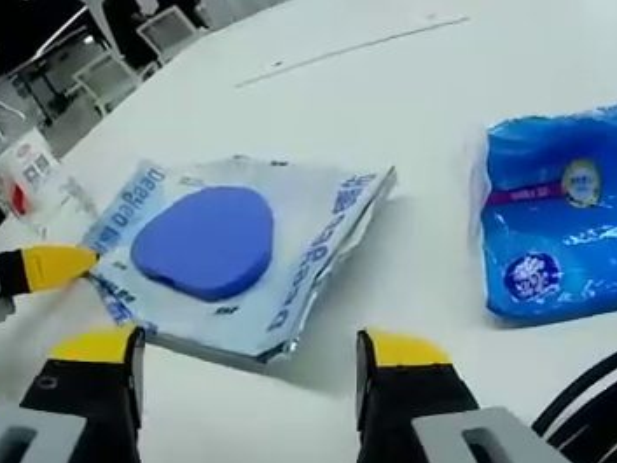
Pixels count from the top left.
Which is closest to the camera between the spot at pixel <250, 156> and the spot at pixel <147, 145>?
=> The spot at pixel <250, 156> is closest.
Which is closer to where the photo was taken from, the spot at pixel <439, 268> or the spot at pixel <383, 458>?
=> The spot at pixel <383, 458> sits closer.
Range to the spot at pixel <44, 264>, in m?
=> 0.173 m.
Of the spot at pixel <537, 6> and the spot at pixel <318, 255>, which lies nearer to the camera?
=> Closer: the spot at pixel <318, 255>
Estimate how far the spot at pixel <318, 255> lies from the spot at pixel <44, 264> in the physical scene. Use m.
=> About 0.157 m.
